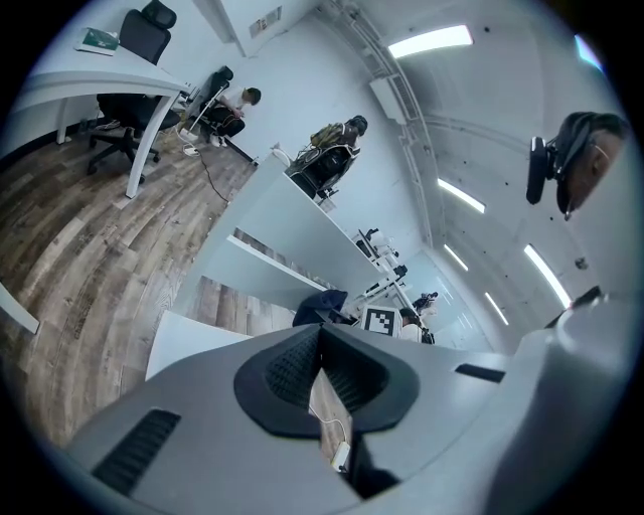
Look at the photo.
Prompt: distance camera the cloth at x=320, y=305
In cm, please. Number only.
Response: 31.9

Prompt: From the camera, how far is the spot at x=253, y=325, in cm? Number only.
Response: 87.6

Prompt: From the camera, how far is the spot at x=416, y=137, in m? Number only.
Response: 2.442

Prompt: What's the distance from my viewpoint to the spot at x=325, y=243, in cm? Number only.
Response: 26.0

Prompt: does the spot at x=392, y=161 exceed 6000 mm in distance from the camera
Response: No

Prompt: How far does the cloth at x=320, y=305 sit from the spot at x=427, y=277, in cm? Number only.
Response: 646.2

